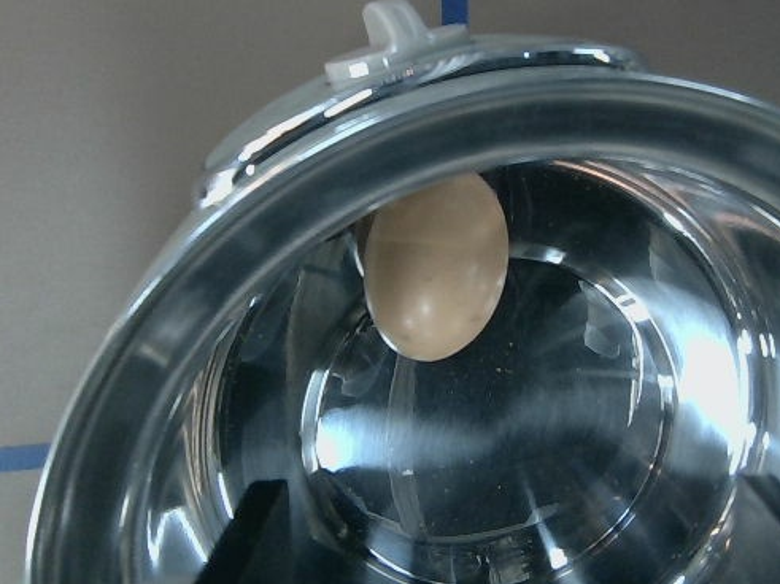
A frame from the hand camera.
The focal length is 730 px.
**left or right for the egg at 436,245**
left

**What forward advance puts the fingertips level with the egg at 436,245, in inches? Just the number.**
2.4

